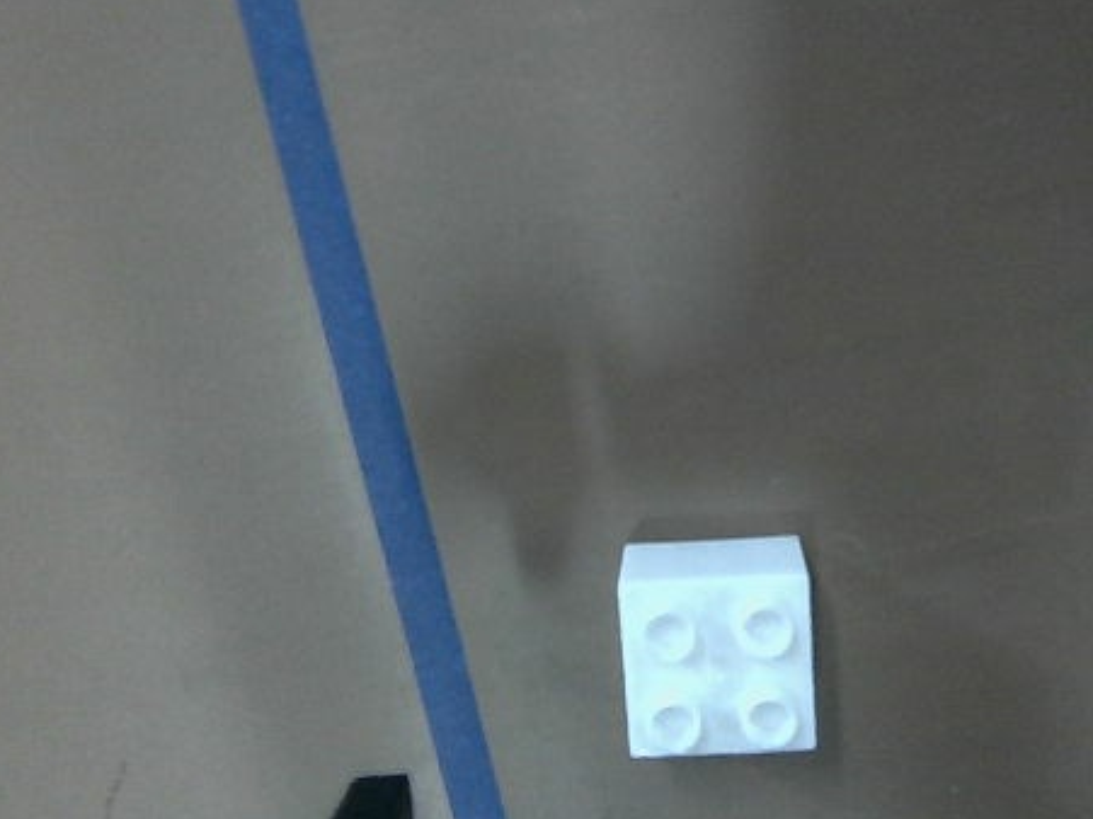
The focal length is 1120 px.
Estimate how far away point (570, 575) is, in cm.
20.6
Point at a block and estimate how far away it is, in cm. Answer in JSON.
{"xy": [718, 645], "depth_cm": 18.8}
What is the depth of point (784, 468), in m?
0.201
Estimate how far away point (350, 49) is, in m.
0.187
